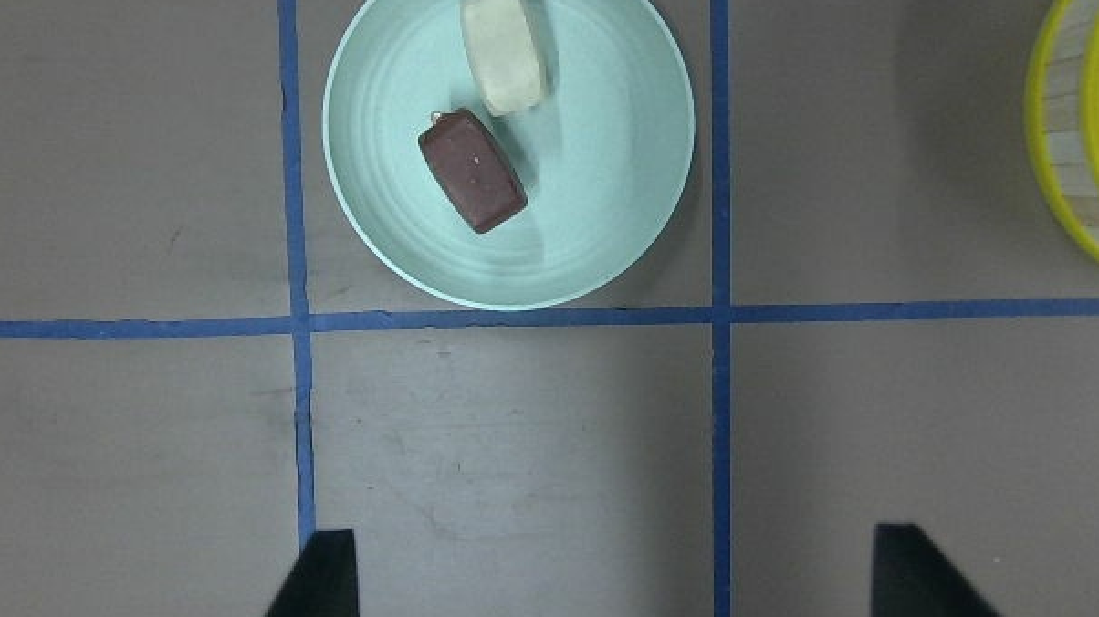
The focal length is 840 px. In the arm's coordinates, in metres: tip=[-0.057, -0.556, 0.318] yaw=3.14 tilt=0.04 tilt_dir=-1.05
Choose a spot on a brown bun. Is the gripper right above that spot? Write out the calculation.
Brown bun: pixel (471, 168)
Where the gripper would land: (577, 304)
Gap right in the picture ≈ -0.054 m
Gap up in the picture ≈ 0.077 m
Picture right, in the arm's axes = (cos(yaw), sin(yaw)) = (cos(3.14), sin(3.14)) = (-1.000, 0.002)
Picture up, in the arm's axes = (-sin(yaw), cos(yaw)) = (-0.002, -1.000)
Move = gap right · picture right + gap up · picture up = -0.054 · (-1.000, 0.002) + 0.077 · (-0.002, -1.000) = (0.054, -0.077) m
New position = tip + move = (-0.057, -0.556) + (0.054, -0.077) = (-0.003, -0.633) m
Length of the move = √(0.054² + (-0.077)²) = 0.094 m
Lined up (within 0.02 m)? 0.094 ≥ 0.02, so no
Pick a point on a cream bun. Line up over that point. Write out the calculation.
Cream bun: pixel (504, 52)
Where the gripper would land: (577, 304)
Gap right in the picture ≈ -0.036 m
Gap up in the picture ≈ 0.136 m
Picture right, in the arm's axes = (cos(yaw), sin(yaw)) = (cos(3.14), sin(3.14)) = (-1.000, 0.002)
Picture up, in the arm's axes = (-sin(yaw), cos(yaw)) = (-0.002, -1.000)
Move = gap right · picture right + gap up · picture up = -0.036 · (-1.000, 0.002) + 0.136 · (-0.002, -1.000) = (0.036, -0.136) m
New position = tip + move = (-0.057, -0.556) + (0.036, -0.136) = (-0.021, -0.692) m
Length of the move = √(0.036² + (-0.136)²) = 0.141 m
Lined up before the move (within 0.02 m)? 0.141 ≥ 0.02, so no
